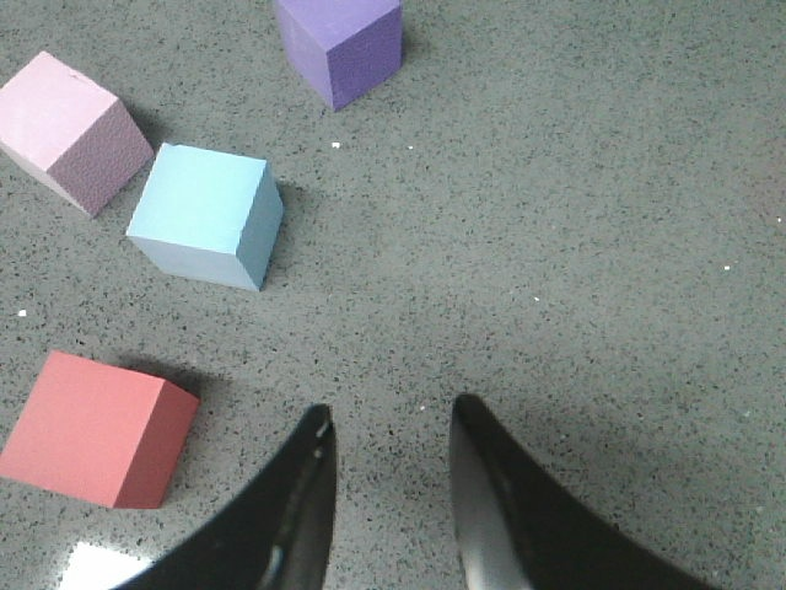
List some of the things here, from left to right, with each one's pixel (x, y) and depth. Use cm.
- pink cube: [75, 137]; 34.6 cm
- pink cube: [89, 430]; 28.9 cm
- light blue cube: [205, 215]; 32.9 cm
- purple cube: [344, 49]; 38.0 cm

